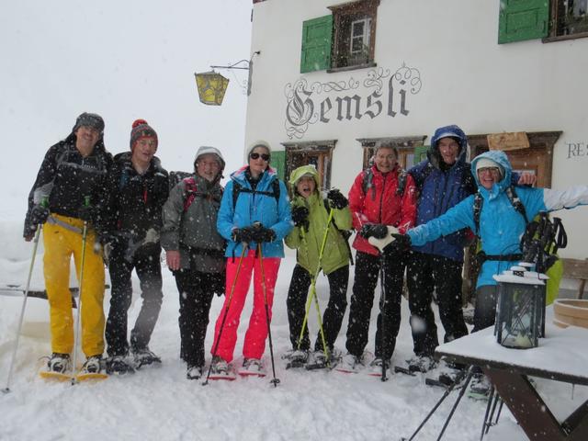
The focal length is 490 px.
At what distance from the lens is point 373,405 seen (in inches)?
134

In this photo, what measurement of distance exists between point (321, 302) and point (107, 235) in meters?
3.09

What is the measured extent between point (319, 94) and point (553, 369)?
8.24m

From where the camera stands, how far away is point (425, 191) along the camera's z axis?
4082mm

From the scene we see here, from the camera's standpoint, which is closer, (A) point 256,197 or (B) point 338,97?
(A) point 256,197

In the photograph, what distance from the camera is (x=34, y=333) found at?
4.36 metres

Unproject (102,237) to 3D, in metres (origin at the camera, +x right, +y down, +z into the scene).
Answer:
(-1.50, 0.13, 3.81)

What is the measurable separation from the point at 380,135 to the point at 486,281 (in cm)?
557

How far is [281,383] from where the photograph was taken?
376 cm

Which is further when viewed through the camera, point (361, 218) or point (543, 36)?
point (543, 36)

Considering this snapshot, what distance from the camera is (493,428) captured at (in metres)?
2.82

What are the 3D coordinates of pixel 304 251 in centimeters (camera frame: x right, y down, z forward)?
(9, 27, 427)

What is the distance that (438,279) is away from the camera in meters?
3.94

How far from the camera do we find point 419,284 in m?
4.06

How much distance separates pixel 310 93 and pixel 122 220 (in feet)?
21.0

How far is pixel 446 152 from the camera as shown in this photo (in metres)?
3.98

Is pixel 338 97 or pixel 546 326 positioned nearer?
pixel 546 326

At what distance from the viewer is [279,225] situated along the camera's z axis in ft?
13.1

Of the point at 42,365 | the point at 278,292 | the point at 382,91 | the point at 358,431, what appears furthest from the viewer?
the point at 382,91

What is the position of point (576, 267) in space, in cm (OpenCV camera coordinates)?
(375, 63, 646)

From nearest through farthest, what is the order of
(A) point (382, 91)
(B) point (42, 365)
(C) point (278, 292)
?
(B) point (42, 365) < (C) point (278, 292) < (A) point (382, 91)

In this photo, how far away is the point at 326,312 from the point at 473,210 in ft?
5.05

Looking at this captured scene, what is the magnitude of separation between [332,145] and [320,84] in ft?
4.09
